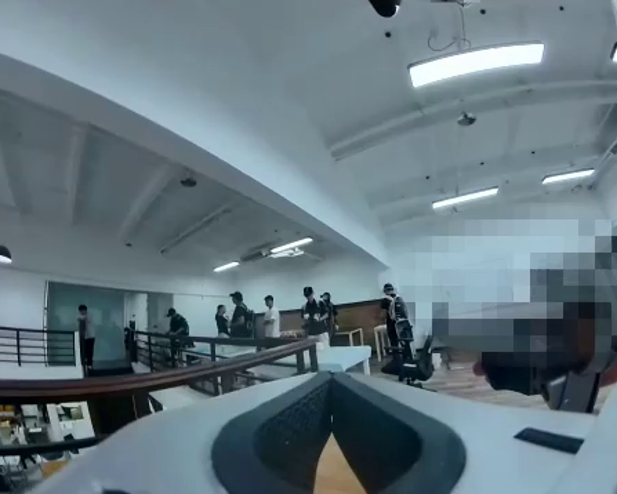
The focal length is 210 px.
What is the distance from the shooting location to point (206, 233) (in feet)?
17.756

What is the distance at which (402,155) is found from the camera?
321.0cm

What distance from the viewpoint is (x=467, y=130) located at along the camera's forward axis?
253.4cm

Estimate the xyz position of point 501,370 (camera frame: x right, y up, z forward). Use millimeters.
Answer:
(165, -103, 115)

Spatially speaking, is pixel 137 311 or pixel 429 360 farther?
pixel 137 311

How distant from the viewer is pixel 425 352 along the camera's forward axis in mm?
2064

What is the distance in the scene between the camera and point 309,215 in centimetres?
213.1

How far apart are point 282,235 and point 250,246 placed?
1.266 meters

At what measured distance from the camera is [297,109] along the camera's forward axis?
244.8 centimetres

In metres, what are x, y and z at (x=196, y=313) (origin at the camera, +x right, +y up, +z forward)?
(-3.441, -1.964, 5.814)

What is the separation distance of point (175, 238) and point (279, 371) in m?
5.000

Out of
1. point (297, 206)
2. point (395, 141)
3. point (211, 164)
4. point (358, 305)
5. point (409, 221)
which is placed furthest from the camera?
point (358, 305)

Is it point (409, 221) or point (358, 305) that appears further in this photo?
point (358, 305)

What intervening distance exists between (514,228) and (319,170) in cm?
478.2

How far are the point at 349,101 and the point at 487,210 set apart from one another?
4.234m

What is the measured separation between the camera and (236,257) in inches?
262.60

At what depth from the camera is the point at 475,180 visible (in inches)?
141.45

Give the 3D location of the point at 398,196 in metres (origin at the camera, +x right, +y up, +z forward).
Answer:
(1.876, 1.102, 4.147)

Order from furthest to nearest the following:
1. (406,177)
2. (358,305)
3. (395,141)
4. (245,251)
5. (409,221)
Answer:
1. (245,251)
2. (358,305)
3. (409,221)
4. (406,177)
5. (395,141)

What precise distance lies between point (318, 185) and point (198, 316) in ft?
18.349

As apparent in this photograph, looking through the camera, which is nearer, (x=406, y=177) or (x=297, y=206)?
(x=297, y=206)

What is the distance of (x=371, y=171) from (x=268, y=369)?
3.552 meters

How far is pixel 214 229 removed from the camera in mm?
5221
